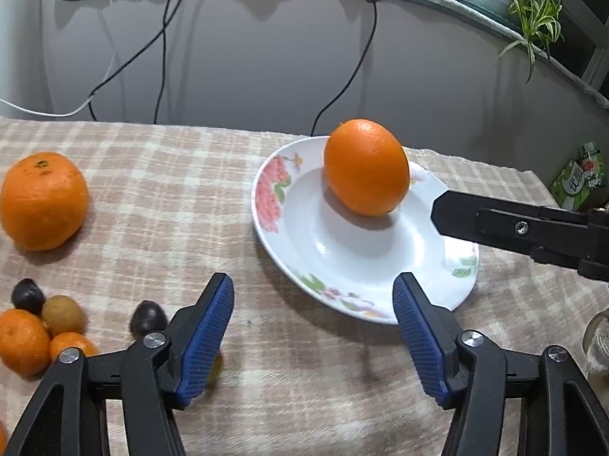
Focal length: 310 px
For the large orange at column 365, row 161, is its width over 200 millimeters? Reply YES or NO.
NO
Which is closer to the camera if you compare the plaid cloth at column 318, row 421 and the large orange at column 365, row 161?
the plaid cloth
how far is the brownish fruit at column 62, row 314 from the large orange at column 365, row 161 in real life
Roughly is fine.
22 centimeters
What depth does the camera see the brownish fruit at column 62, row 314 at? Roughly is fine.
12 centimeters
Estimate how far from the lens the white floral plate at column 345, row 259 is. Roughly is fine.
22 centimeters
